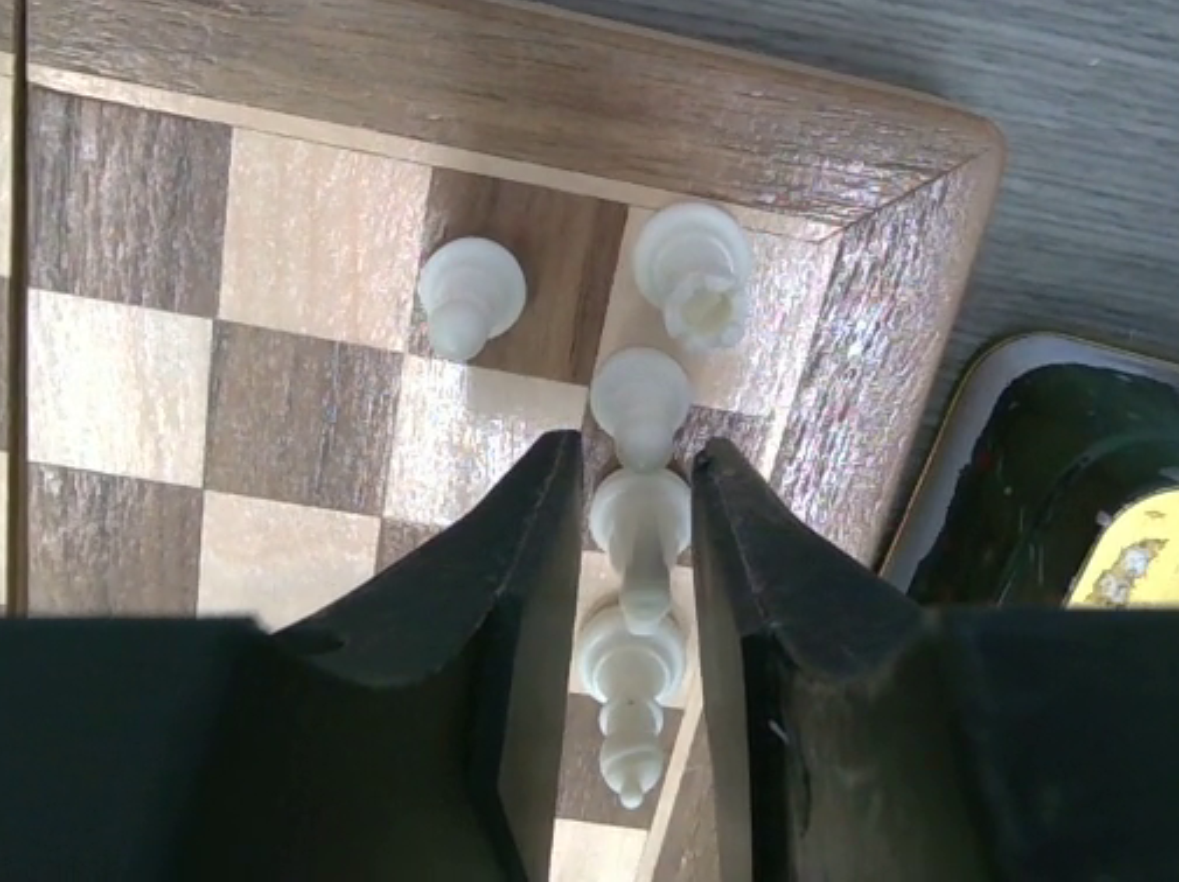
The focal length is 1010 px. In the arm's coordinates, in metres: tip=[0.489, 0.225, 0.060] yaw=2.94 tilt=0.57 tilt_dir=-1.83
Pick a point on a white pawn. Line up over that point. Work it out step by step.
White pawn: at (475, 276)
Going straight down, the gripper lands at: (629, 428)
Error right in the picture ≈ -0.023 m
Error up in the picture ≈ 0.025 m
Picture right, in the arm's axes = (cos(yaw), sin(yaw)) = (cos(2.94), sin(2.94)) = (-0.980, 0.200)
Picture up, in the arm's axes = (-sin(yaw), cos(yaw)) = (-0.200, -0.980)
Move = error right × picture right + error up × picture up = -0.023 × (-0.980, 0.200) + 0.025 × (-0.200, -0.980) = (0.018, -0.029) m
Goal = tip + move = (0.489, 0.225) + (0.018, -0.029) = (0.507, 0.196) m
Distance to move = √(0.018² + (-0.029)²) = 0.034 m
Lined up before the move (within 0.02 m)? 0.034 ≥ 0.02, so no
